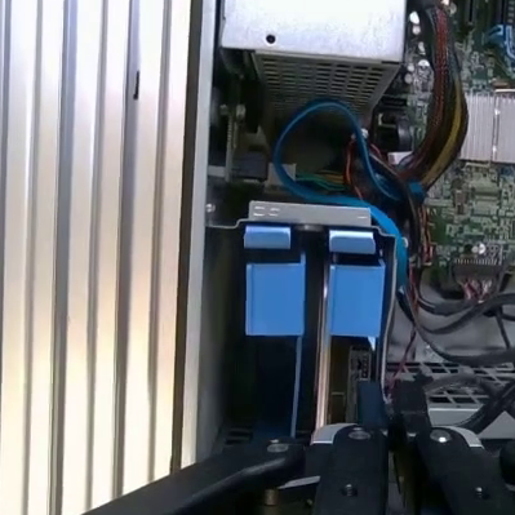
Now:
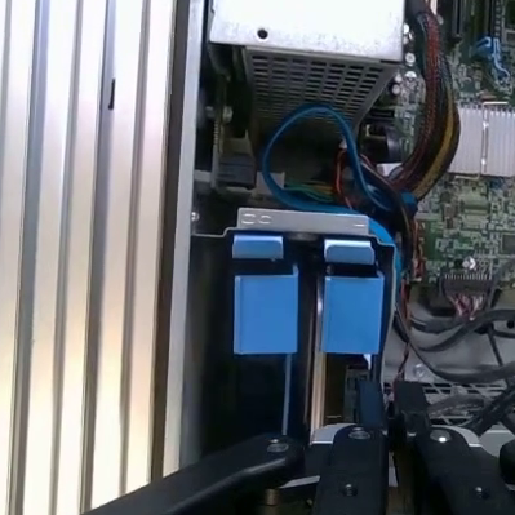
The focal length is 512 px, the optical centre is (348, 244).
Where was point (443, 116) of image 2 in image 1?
[451, 108]
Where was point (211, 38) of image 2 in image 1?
[222, 43]
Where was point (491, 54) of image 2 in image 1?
[503, 42]
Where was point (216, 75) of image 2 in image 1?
[229, 75]
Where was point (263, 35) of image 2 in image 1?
[271, 40]
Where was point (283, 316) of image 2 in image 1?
[291, 301]
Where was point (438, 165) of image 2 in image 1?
[446, 155]
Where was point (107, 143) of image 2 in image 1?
[133, 133]
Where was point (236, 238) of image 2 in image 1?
[248, 229]
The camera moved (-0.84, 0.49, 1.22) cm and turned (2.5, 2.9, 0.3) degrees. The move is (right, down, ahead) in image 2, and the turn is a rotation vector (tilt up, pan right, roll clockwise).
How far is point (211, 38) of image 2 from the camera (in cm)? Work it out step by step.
Same point in image 1: (222, 43)
Lens distortion: small
With the camera's turn undone = (222, 43) rotated by (-2.5, -2.9, -0.3) degrees = (195, 67)
Disparity in y = 67 − 38 = 29 px
Pixels from centre = 67 − 244 = -177 px
Depth = (focal length × move down − pixels from centre × move ahead) / disparity = (512 × 0.49 − (-177) × 1.22) / 29 = (250.88 − (-215.94)) / 29 = 466.82 / 29 = 16.1 cm
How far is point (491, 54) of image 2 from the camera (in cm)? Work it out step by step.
Same point in image 1: (503, 42)
Lens distortion: small
With the camera's turn undone = (503, 42) rotated by (-2.5, -2.9, -0.3) degrees = (472, 69)
Disparity in x = 472 − 491 = -19 px
Pixels from centre = 472 − 348 = 124 px
Depth = (focal length × move right − pixels from centre × move ahead) / disparity = (512 × (-0.84) − 124 × 1.22) / (-19) = (-430.08 − 151.28) / (-19) = -581.36 / (-19) = 30.6 cm
